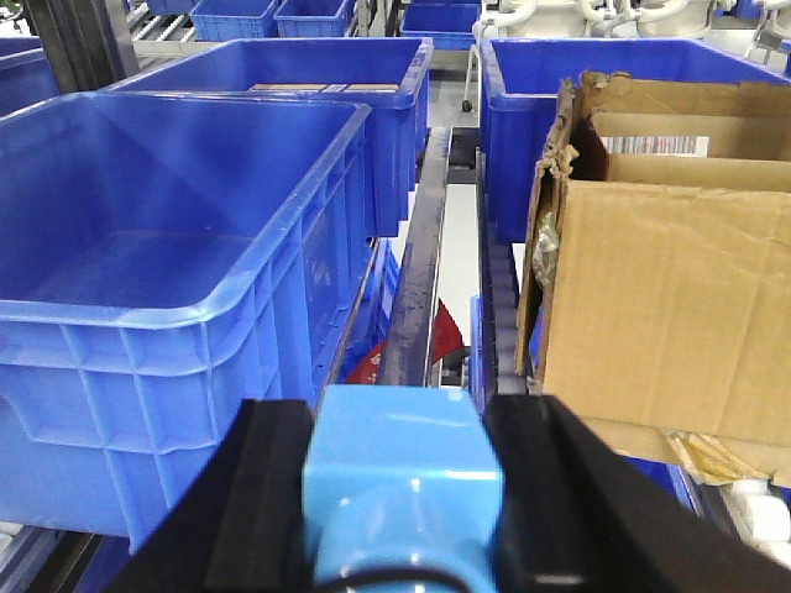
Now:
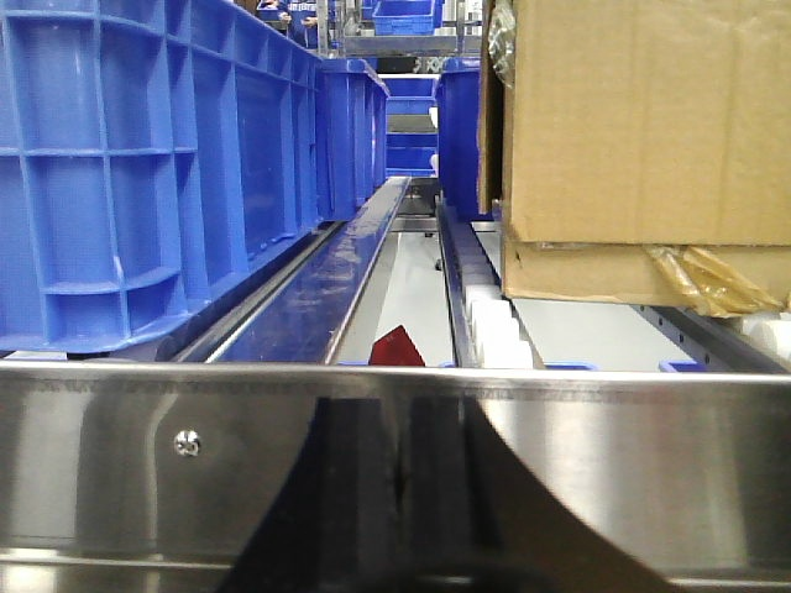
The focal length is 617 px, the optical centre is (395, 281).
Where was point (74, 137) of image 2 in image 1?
[193, 433]
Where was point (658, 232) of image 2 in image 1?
[669, 421]
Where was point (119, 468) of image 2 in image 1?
out of view
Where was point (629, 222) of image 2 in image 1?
[645, 411]
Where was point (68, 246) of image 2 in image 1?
hidden
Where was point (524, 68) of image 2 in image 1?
[564, 287]
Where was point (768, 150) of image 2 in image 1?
[775, 374]
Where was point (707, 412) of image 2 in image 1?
out of view
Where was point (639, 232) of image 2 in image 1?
[652, 419]
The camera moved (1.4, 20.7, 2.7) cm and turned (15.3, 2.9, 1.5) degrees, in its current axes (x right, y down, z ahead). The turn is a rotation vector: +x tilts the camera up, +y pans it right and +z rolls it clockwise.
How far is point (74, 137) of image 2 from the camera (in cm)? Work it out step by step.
Match in image 1: (193, 433)
Lens distortion: small
Without the rotation = (193, 433) rotated by (-15.3, -2.9, -1.5) degrees = (139, 637)
Shift in y = 637 − 137 = 500 px
Pixels from centre = 637 − 281 = 356 px
Depth = (focal length × move down − pixels from centre × move ahead) ÷ shift = (617 × 20.7 − 356 × 2.7) ÷ 500 = (12771.9 − 961.2) ÷ 500 = 11810.7 ÷ 500 = 23.6 cm
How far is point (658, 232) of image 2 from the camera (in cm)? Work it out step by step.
Match in image 1: (669, 421)
Lens distortion: small
Without the rotation = (669, 421) rotated by (-15.3, -2.9, -1.5) degrees = (664, 597)
Shift in y = 597 − 232 = 365 px
Pixels from centre = 597 − 281 = 316 px
Depth = (focal length × move down − pixels from centre × move ahead) ÷ shift = (617 × 20.7 − 316 × 2.7) ÷ 365 = (12771.9 − 853.2) ÷ 365 = 11918.7 ÷ 365 = 32.7 cm
